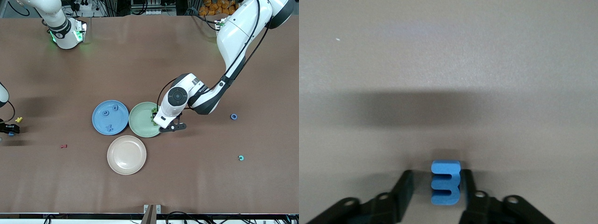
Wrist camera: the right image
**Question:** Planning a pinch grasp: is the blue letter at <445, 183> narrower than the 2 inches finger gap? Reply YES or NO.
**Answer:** YES

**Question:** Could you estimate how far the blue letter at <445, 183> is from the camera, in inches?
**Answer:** Around 5.6 inches.

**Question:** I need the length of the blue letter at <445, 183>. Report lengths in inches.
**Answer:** Maybe 1.5 inches.

